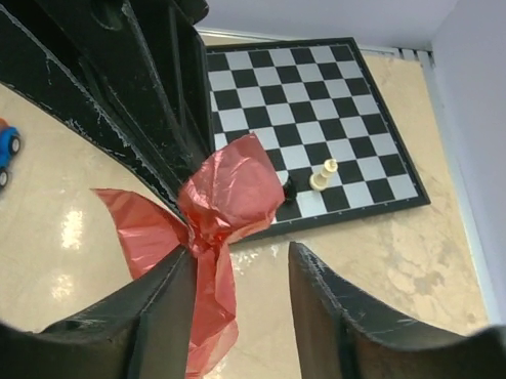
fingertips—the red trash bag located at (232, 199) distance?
Roughly 3.1 centimetres.
